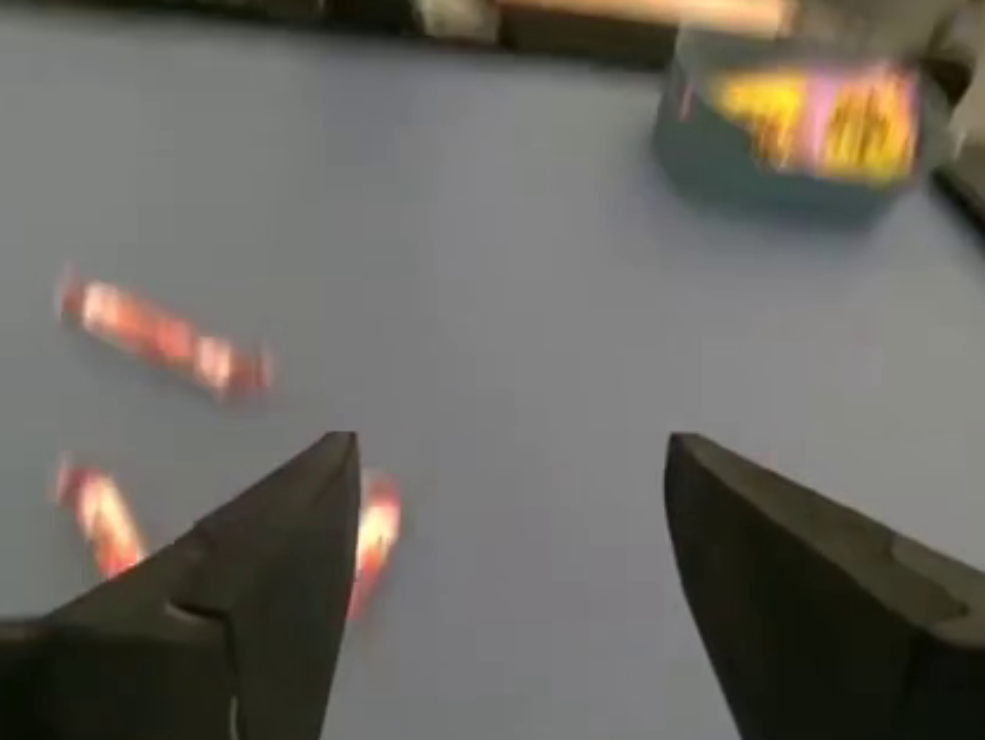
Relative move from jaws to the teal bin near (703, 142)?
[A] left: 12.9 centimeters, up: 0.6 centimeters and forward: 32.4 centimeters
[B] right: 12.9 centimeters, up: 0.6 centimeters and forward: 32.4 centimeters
[B] right: 12.9 centimeters, up: 0.6 centimeters and forward: 32.4 centimeters
